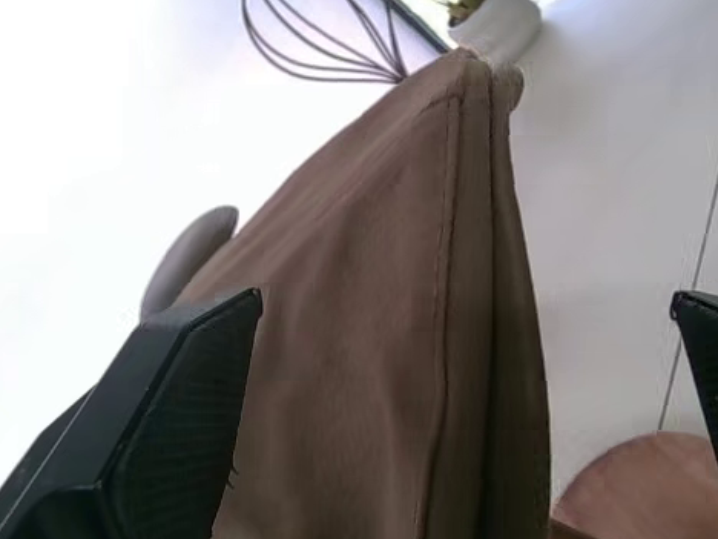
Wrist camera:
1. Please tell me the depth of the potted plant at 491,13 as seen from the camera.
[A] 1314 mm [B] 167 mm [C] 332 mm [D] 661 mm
[D] 661 mm
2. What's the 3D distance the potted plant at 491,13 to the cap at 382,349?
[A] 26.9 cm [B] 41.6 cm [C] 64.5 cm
[C] 64.5 cm
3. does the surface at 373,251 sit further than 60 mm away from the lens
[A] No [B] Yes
[B] Yes
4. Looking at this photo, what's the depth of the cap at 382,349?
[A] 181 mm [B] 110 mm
[B] 110 mm
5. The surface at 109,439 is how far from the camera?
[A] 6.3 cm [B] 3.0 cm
[A] 6.3 cm
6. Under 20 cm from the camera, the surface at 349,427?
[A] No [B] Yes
[B] Yes
